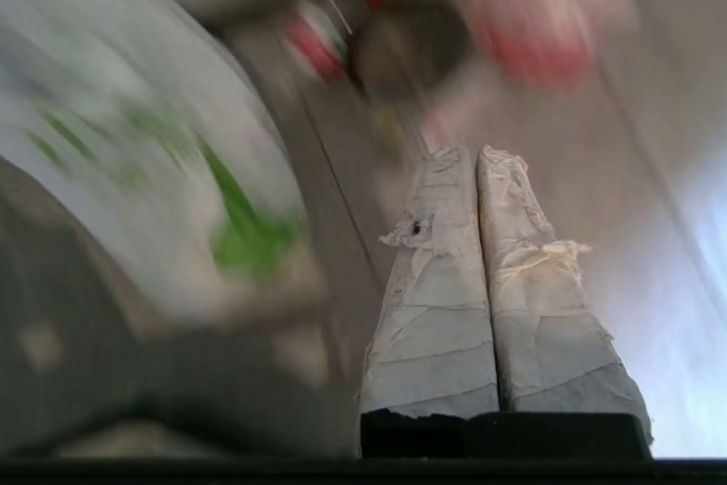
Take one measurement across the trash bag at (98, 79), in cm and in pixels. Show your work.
Actual size ≈ 19.9 cm
Edge pixels: (19, 167), (171, 1)
Apparent size = √((171 − 19)² + (167 − 1)²) = 225 px
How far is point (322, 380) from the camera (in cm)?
66.3
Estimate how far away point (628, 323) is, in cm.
67.7
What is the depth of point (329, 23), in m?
0.703
